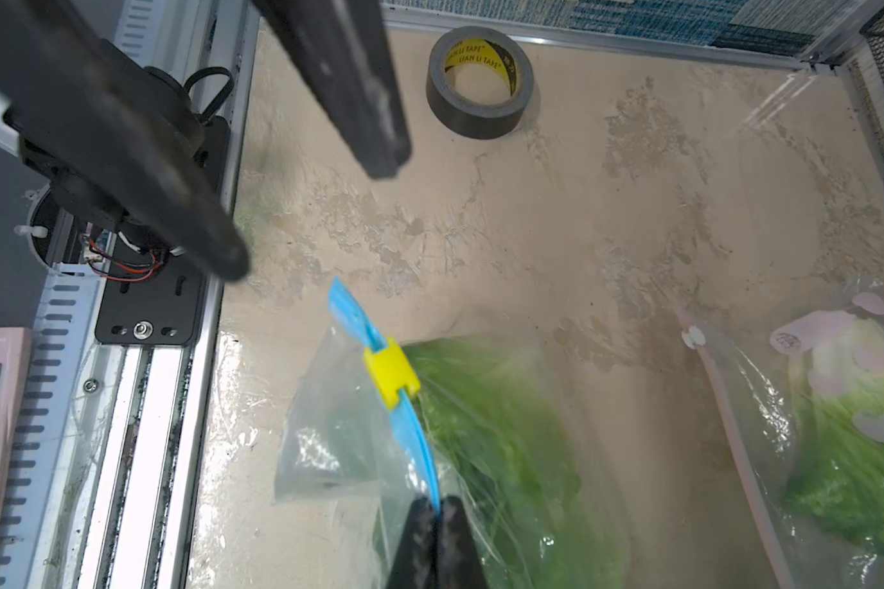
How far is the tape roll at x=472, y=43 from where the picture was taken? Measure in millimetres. 446 millimetres
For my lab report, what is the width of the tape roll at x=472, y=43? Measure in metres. 0.105 metres
